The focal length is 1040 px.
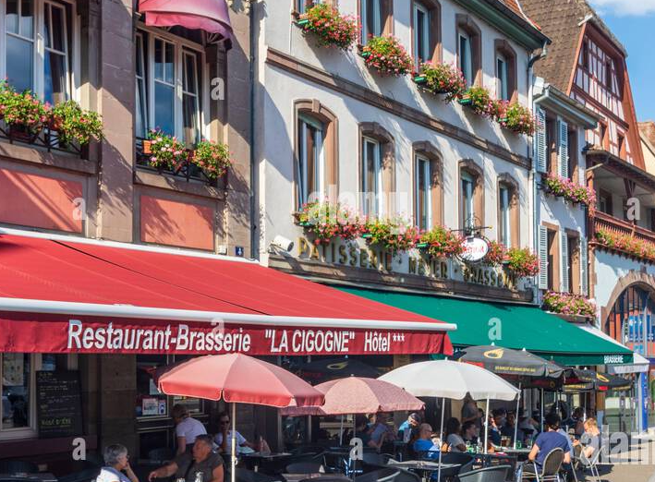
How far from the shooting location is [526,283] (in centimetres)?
2817

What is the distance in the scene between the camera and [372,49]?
20.3 m

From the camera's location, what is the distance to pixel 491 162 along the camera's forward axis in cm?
2621

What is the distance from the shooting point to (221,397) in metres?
10.4

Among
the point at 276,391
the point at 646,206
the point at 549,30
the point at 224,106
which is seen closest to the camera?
the point at 276,391

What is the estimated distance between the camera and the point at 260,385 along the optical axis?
34.3 ft

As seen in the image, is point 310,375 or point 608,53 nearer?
point 310,375

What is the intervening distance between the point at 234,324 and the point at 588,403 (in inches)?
926

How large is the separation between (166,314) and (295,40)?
29.3ft

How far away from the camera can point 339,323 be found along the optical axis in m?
13.2

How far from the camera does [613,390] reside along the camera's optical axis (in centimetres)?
3403

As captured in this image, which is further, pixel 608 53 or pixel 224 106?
pixel 608 53

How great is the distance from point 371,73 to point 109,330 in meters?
11.9

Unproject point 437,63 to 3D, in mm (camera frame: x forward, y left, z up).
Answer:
(23267, -2454, 3964)

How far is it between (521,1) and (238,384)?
96.0ft

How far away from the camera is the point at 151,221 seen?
14.9 m

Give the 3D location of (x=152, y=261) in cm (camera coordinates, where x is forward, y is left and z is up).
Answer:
(1373, 228, -27)

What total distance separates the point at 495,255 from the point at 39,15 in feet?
47.0

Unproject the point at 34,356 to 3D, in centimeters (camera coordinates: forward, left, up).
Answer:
(1304, 363, -144)

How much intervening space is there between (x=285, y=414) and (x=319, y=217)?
383 cm

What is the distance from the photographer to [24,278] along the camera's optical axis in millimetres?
10179

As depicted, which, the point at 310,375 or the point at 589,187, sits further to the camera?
the point at 589,187

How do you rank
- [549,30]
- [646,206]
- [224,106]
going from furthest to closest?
[646,206], [549,30], [224,106]
